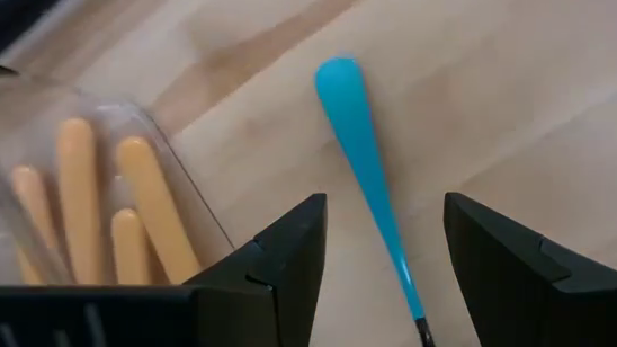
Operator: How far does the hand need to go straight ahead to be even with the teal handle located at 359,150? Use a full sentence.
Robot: Measured along the approach axis, the fingertips are short of the teal handle located at 359,150 by 4.8 centimetres.
